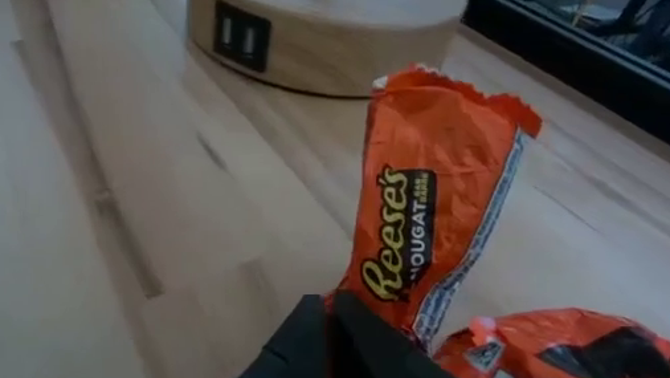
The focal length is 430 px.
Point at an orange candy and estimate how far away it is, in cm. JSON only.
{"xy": [423, 215], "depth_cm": 9.5}
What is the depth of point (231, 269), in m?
0.12
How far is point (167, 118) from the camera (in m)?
0.17
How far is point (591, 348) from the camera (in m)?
0.09
